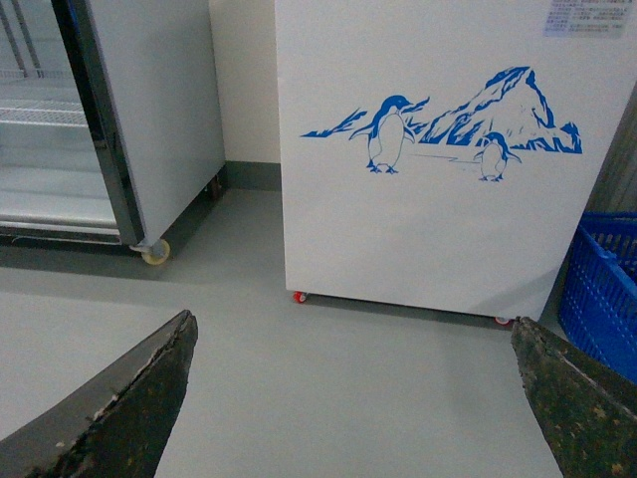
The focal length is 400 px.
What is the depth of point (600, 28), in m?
0.505
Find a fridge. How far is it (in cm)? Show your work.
Location: (450, 124)
Opposite edges: (281, 160), (603, 160)
Size in pixels = 603 - 281 = 322 px
Actual size: about 48.9 cm
Depth = focal length * actual size / size in pixels = 400 * 48.9 / 322 = 60.7 cm
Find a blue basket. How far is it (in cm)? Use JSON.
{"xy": [598, 309], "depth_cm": 69.2}
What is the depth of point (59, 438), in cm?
6.0
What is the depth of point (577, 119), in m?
0.556
